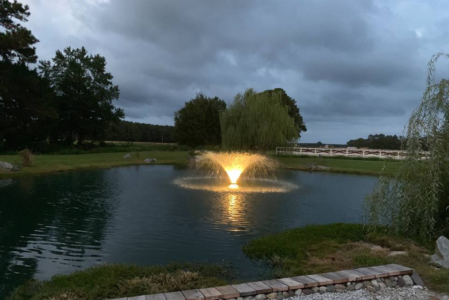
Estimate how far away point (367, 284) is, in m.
5.051
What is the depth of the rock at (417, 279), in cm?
521.5
